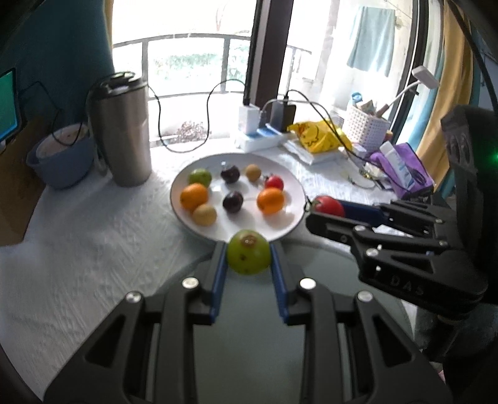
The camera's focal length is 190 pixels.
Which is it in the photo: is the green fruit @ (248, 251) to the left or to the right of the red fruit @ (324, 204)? Left.
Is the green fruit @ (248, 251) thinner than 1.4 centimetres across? No.
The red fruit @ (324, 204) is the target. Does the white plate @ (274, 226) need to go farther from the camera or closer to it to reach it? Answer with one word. Closer.
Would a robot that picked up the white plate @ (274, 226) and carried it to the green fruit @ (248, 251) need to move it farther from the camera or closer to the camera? Closer.
